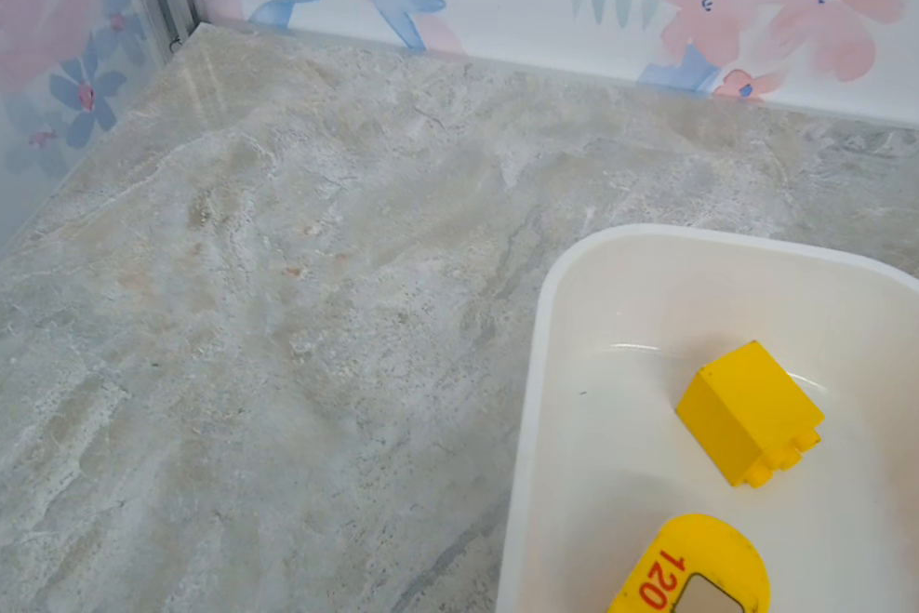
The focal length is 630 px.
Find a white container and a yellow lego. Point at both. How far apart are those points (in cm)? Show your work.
White container: pixel (911, 535), depth ≈ 23.7 cm
Yellow lego: pixel (750, 415), depth ≈ 24.2 cm
Difference across the image ≈ 7.2 cm
Depth difference = 24.2 - 23.7 = 0.5 cm
Total distance = √(difference across the image² + depth difference²) = √(7.2² + 0.5²) = 7.2 cm
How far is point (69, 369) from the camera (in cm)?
29.1
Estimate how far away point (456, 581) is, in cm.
23.7
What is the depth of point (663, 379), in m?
0.285
